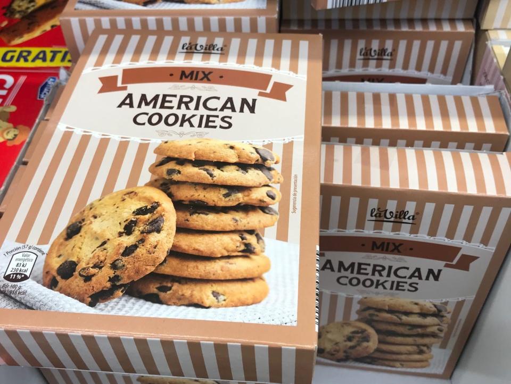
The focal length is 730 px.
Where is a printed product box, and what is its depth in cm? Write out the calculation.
Pixel: (391, 49)
Opposite edges: (281, 30), (469, 52)
Span in the image = sqrt((469 - 281)^2 + (52 - 30)^2) = 189 px
Physical span: about 14.5 cm
Distance = focal length * physical span / span in the image = 730 * 14.5 / 189 = 56.0 cm
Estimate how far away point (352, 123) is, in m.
0.476
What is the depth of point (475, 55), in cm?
55.1
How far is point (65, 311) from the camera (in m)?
0.349
